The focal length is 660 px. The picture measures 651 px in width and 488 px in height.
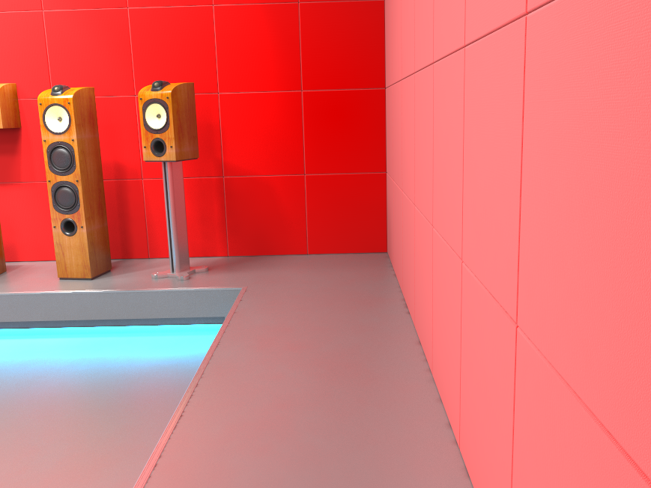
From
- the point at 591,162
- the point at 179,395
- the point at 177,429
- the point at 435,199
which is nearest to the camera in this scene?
the point at 591,162

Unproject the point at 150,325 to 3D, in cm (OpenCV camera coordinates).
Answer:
(-96, 45, 364)

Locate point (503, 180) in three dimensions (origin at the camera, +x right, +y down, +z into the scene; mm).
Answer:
(317, -114, 1187)

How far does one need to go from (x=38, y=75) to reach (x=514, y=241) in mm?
3653

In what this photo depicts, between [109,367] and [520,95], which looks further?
[109,367]

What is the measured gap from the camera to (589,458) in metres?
0.80

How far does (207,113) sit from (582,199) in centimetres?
345

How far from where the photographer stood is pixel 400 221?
3214 mm

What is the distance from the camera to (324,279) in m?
3.52

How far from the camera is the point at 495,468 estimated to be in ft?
4.25

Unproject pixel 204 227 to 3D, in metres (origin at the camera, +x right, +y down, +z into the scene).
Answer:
(-0.76, -0.10, 4.15)

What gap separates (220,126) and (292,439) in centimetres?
261

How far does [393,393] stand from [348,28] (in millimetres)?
2525

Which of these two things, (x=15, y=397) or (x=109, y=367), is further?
(x=109, y=367)

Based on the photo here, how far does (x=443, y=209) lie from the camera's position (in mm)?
1881

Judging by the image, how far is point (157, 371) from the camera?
9.76ft

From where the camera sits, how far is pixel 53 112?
3521 mm

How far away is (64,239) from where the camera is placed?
3639mm

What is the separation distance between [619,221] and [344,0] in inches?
137

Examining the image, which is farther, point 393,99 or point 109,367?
point 393,99

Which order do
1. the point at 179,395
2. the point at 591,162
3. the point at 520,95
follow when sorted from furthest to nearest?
the point at 179,395
the point at 520,95
the point at 591,162

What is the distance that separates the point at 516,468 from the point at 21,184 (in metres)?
3.78

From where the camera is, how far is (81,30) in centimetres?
393
